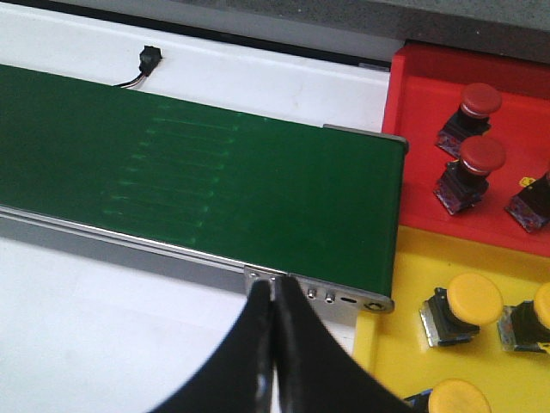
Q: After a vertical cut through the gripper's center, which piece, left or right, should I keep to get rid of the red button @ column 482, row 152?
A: Left.
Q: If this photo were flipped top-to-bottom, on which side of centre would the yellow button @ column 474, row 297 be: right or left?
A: Right.
